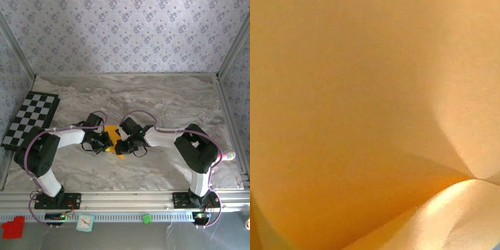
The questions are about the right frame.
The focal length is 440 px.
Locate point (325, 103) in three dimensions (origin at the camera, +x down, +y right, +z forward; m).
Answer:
(-0.003, -0.007, 0.062)

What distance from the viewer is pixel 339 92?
63mm

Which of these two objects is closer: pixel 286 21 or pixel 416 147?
pixel 286 21

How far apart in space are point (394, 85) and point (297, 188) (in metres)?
0.02

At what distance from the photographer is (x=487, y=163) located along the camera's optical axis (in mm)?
103

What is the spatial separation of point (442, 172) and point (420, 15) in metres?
0.04

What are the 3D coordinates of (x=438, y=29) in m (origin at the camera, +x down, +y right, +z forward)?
(-0.015, 0.010, 0.069)

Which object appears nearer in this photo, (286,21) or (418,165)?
(286,21)

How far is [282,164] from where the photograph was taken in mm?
63

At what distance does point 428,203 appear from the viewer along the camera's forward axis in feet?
0.31

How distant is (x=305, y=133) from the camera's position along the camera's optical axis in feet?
0.21

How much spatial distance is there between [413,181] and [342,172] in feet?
0.07

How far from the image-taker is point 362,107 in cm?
6.8

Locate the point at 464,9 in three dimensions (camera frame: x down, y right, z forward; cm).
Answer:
(-1.8, 1.4, 7.0)

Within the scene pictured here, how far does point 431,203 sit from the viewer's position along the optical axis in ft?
0.31

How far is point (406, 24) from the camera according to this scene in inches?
2.53

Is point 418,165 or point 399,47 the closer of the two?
point 399,47

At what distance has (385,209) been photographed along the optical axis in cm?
8.7

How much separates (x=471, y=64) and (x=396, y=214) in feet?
0.11

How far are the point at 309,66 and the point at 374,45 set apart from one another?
11 mm

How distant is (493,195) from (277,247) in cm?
6.2
